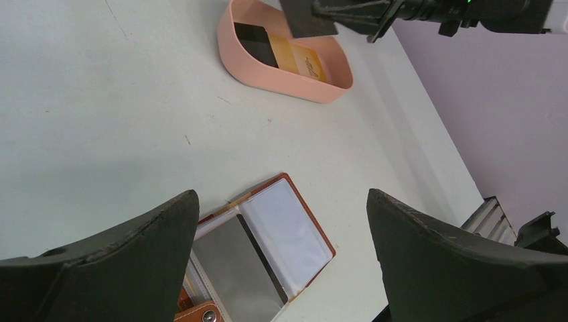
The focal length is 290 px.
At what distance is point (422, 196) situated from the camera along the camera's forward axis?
0.482m

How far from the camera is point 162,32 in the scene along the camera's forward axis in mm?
292

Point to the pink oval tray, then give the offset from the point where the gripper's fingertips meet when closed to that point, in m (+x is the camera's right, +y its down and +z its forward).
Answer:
(280, 80), offset (-0.004, -0.111, 0.179)

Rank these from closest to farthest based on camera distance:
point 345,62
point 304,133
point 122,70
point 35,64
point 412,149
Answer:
point 35,64 < point 122,70 < point 304,133 < point 345,62 < point 412,149

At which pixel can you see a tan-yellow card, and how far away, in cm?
[301,57], 39.9 cm

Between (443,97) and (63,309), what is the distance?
0.820m

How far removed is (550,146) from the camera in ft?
1.966

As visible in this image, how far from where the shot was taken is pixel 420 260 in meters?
0.091

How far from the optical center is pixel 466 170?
654mm

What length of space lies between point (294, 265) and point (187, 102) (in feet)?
0.604

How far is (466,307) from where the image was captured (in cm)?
6.8

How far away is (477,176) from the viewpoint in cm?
70.5

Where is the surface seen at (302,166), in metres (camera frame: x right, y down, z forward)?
(0.020, 0.005, 0.337)

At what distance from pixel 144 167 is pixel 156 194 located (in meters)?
0.024

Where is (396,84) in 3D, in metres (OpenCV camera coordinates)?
(0.231, -0.161, 0.598)

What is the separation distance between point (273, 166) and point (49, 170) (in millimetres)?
188

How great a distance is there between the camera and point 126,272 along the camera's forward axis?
0.082m

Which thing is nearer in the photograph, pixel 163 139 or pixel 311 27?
pixel 163 139

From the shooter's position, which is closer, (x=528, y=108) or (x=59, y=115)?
(x=59, y=115)
